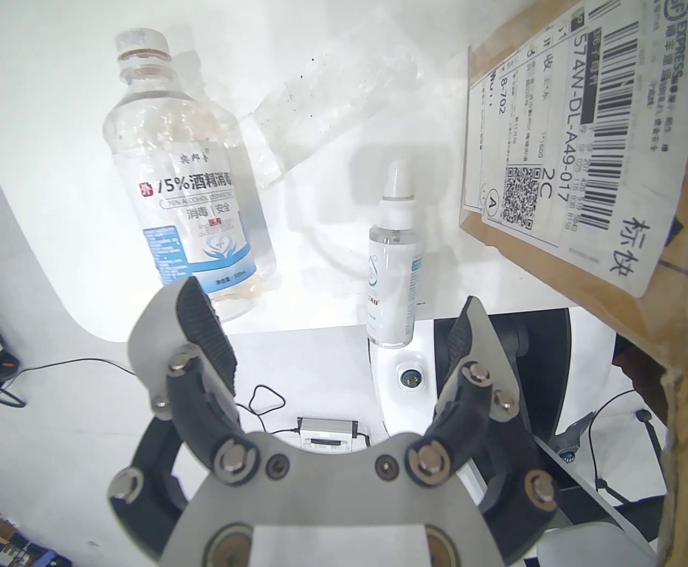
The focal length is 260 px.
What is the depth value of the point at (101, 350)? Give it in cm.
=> 111.8cm from the camera.
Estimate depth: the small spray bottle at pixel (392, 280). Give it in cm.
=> The small spray bottle at pixel (392, 280) sits about 18.3cm away.
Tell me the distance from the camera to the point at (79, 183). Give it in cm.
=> That's 20.3cm.
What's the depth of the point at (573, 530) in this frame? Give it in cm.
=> Estimated at 34.9cm.
